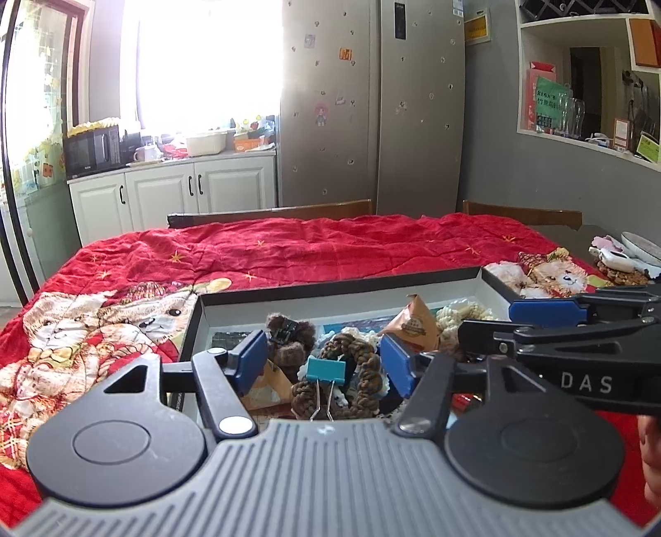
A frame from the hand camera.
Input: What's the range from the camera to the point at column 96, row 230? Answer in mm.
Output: 1529
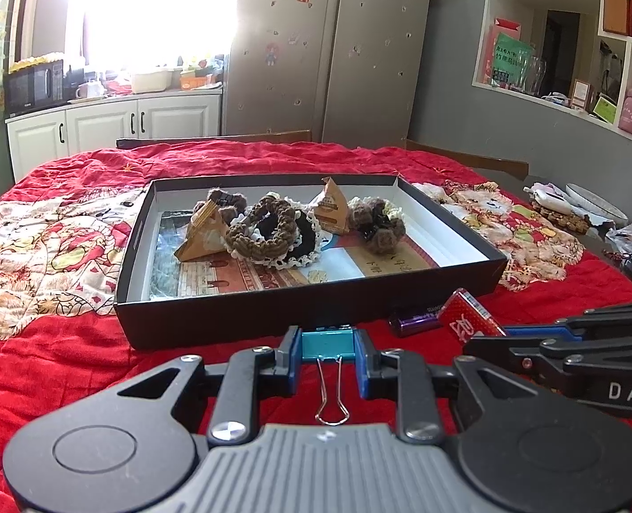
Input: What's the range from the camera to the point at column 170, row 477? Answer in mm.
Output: 43
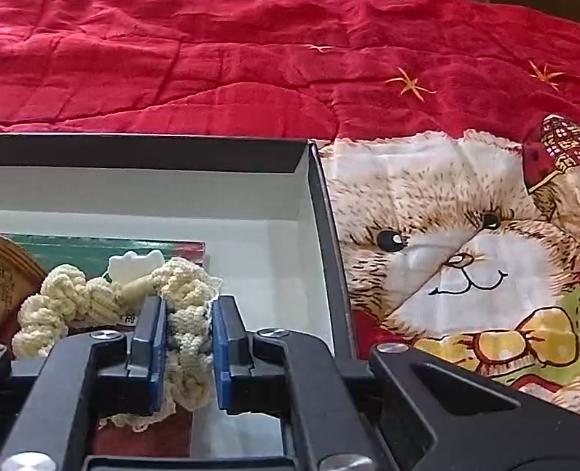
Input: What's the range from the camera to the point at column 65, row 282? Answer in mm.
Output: 149
